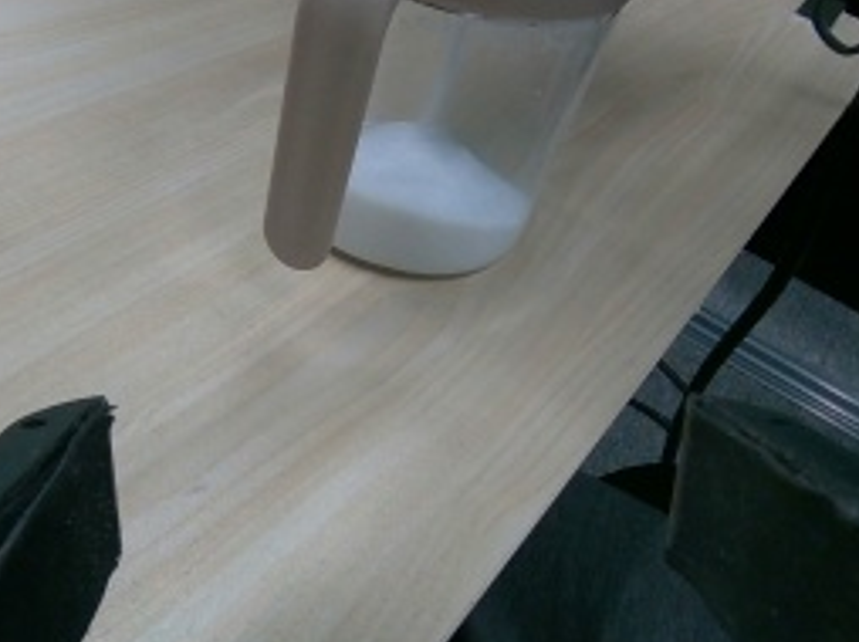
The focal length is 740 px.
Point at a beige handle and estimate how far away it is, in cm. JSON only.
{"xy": [329, 28], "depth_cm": 13.5}
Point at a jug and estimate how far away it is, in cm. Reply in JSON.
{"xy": [424, 119], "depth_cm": 17.3}
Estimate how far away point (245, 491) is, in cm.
15.6
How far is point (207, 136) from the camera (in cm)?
24.1
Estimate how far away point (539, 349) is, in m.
0.20
